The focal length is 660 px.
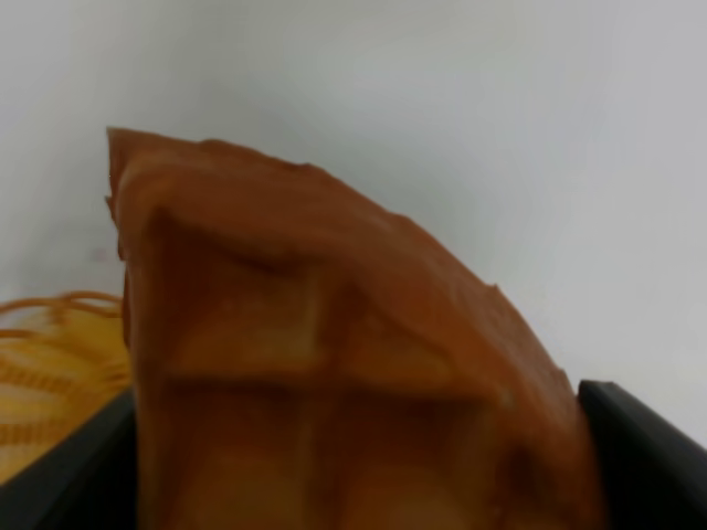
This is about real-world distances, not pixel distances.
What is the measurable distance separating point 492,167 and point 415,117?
3.4 cm

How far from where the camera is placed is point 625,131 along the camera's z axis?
0.237 m

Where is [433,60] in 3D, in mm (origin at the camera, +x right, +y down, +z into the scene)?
(31, -78, 249)

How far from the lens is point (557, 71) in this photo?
0.794ft

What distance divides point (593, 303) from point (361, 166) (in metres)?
0.096

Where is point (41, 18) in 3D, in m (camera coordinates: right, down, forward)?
(-0.124, -0.101, 0.270)

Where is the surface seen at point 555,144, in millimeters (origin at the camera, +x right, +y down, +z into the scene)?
(73, -45, 239)

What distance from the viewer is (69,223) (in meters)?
0.260

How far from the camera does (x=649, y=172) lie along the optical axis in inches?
9.21

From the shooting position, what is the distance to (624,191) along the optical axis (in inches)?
9.23

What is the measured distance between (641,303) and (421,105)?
0.342 ft

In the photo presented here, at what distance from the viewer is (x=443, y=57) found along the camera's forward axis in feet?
0.814

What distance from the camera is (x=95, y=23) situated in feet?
0.874

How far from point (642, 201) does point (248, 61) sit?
154mm

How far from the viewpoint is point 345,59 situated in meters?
0.253

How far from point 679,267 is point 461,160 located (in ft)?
0.272

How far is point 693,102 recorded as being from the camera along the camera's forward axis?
235 mm

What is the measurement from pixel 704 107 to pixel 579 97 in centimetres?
4.2
